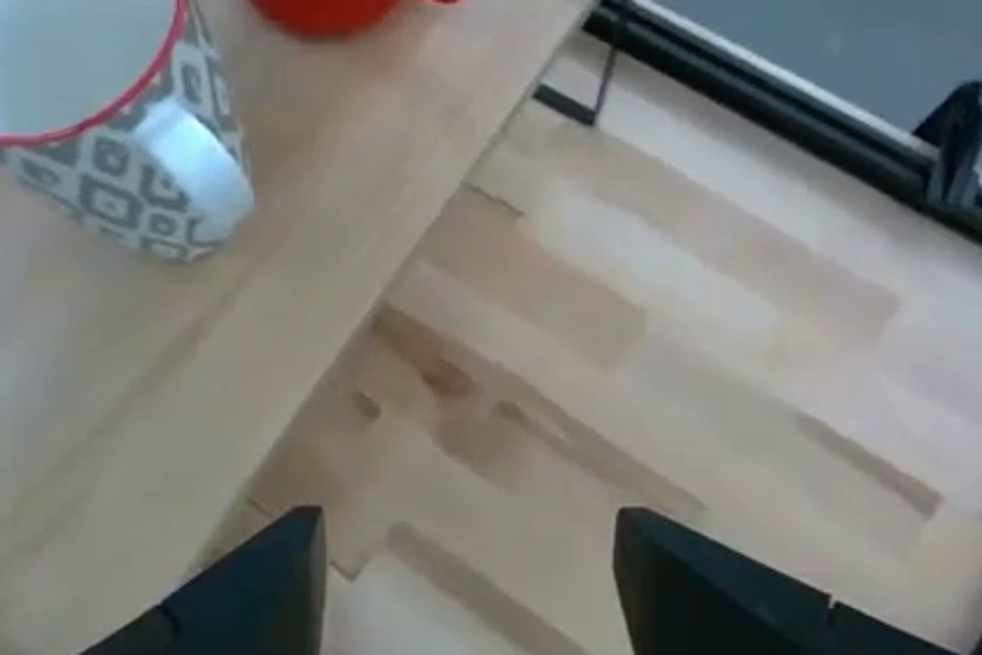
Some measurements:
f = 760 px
how far to strafe and how far to raise or lower to aim at the white mug located at (73, 78)
Answer in a sentence.
Correction is 10.6 cm to the left and 7.0 cm up.
Test item: indicate whether the handle located at (185, 148) is located left or right of the gripper. Tell me briefly.
Left, as far as I can tell.
Would moving the gripper 6.6 cm in its pointing direction leave it still before the white mug located at (73, 78)? (yes/no)
Yes.
How far away along the pointing direction is the handle located at (185, 148) from the gripper fingertips? Tell me briefly.
About 13.0 cm along the axis.
